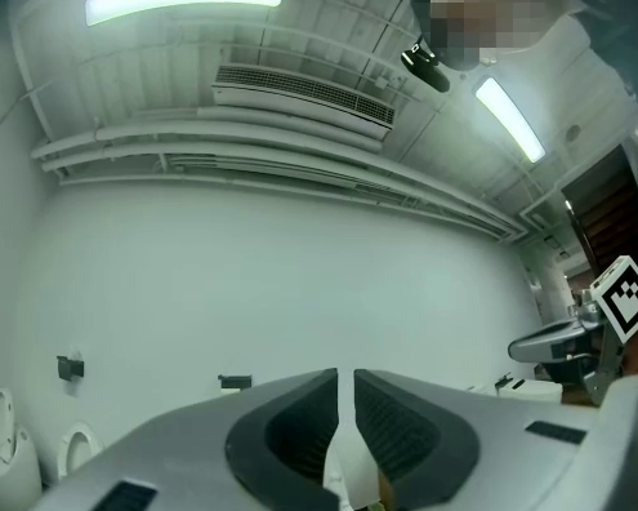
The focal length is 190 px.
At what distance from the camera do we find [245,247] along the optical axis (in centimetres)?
142.3

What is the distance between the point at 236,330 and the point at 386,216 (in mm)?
1751

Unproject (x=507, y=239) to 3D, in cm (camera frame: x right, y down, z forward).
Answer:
(326.7, -36.1, 248.6)

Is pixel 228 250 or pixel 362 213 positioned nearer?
pixel 228 250

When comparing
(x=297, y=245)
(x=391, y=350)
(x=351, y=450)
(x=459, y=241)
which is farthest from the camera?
(x=459, y=241)

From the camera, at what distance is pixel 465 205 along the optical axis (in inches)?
77.84

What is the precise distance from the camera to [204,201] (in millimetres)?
1529

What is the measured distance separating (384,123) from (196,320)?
190.7 centimetres

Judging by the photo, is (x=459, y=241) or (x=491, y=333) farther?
(x=459, y=241)

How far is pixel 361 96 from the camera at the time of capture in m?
1.232

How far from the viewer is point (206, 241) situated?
1.367 metres

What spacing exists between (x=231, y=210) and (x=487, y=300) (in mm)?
2930

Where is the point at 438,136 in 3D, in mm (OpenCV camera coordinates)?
(1170, -1252, 1597)

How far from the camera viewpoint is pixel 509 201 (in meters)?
2.147

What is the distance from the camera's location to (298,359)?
1.120 m

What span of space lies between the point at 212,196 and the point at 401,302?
1844 millimetres

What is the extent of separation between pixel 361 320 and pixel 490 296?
1924mm

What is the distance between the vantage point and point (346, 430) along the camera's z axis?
3.065 ft

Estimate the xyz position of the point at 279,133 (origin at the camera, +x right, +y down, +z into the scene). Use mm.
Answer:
(-305, -883, 1308)

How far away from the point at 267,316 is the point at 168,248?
2.921 feet

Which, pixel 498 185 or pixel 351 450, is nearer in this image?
pixel 351 450

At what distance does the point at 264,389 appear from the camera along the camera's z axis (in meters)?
0.079

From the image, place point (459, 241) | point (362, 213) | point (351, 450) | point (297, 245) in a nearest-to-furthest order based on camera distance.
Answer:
point (351, 450), point (297, 245), point (362, 213), point (459, 241)
